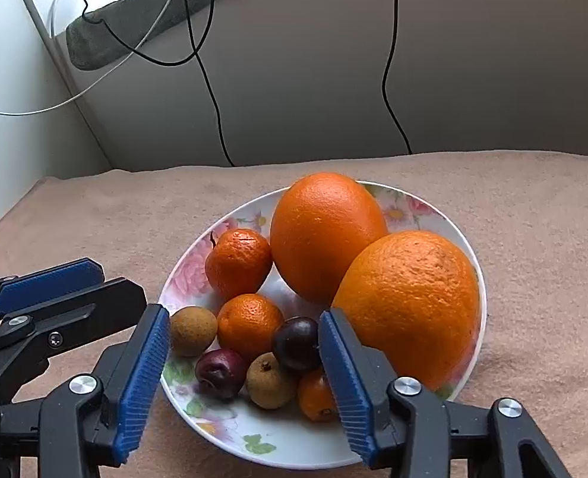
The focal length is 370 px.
### So how far away from us is pixel x=104, y=40 in this picture (cm)? Answer in JSON.
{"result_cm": 41.1}

### Tell which is farther away: pixel x=418, y=35 or pixel x=196, y=471. Answer in JSON.
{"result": "pixel x=418, y=35"}

### Pixel x=5, y=132 closer than pixel x=293, y=269? Answer in JSON.
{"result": false}

### Tell me if pixel x=370, y=80 is beyond 78 cm from the camera. Answer in JSON.
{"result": false}

### How far off is pixel x=28, y=69 from whoever took this picture (cm)? Answer in JSON.
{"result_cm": 40.8}

### Give an estimate of the distance between pixel x=370, y=80 and pixel x=5, y=132. In cm, please. Answer in JSON.
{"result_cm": 50.2}

